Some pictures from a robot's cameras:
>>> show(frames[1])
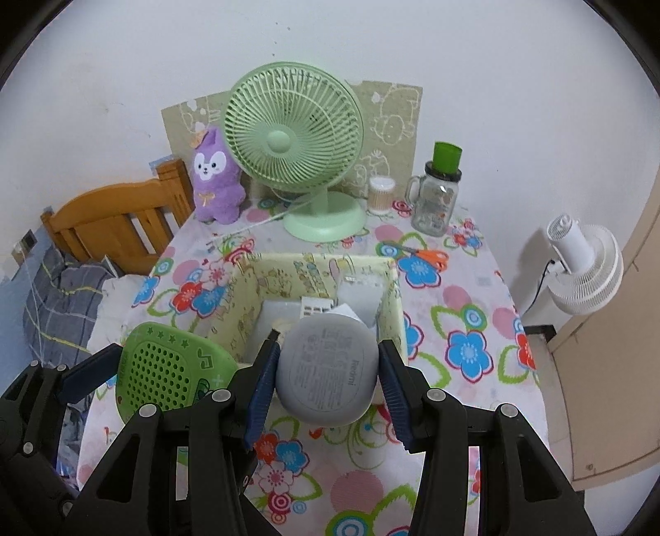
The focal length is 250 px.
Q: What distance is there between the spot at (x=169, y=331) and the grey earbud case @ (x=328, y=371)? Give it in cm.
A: The distance is about 8.9 cm.
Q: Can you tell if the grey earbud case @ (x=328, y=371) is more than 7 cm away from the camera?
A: Yes
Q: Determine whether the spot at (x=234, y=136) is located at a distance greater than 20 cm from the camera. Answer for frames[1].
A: Yes
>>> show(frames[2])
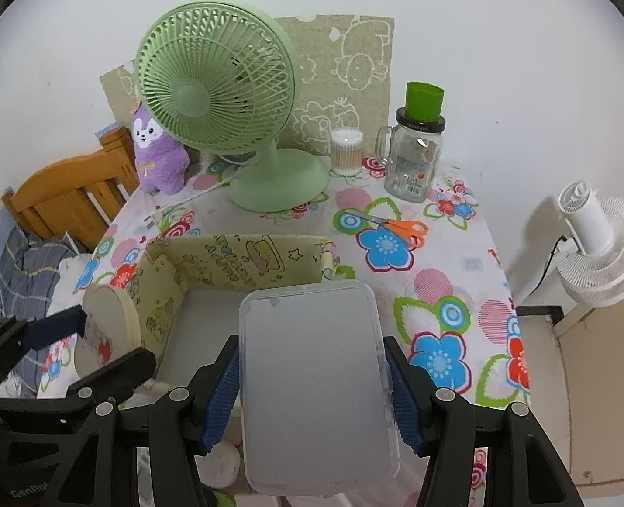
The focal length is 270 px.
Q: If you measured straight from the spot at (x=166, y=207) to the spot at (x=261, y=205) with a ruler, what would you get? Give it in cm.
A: Around 20.1 cm, point to point.
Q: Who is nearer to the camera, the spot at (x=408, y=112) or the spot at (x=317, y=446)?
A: The closer one is the spot at (x=317, y=446).
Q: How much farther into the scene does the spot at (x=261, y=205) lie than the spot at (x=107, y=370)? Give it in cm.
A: About 33.4 cm further away.
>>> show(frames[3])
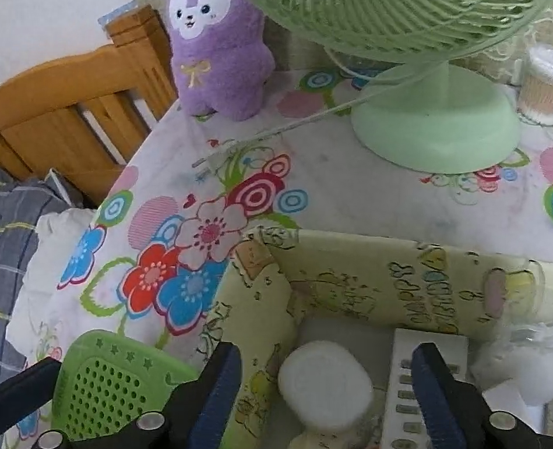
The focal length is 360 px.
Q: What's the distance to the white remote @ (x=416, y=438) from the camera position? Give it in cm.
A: About 14.9 cm from the camera.
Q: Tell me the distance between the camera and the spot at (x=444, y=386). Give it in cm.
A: It's 7.7 cm away.
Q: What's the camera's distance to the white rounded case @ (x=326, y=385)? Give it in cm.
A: Looks like 18.0 cm.
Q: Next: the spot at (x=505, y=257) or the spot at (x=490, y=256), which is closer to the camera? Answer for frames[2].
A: It's the spot at (x=490, y=256).
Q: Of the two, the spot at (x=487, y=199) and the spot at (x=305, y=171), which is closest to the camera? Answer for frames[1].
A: The spot at (x=305, y=171) is closest.
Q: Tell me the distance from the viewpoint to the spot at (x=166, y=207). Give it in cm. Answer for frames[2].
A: The depth is 45.5 cm.
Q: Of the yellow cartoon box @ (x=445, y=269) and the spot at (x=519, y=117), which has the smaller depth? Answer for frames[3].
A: the yellow cartoon box @ (x=445, y=269)
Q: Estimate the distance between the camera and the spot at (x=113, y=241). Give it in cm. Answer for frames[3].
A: I'd say 35.1 cm.
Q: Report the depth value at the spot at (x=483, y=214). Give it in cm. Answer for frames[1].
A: It's about 58.8 cm away.
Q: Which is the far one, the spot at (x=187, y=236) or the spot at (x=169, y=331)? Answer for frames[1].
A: That would be the spot at (x=187, y=236).
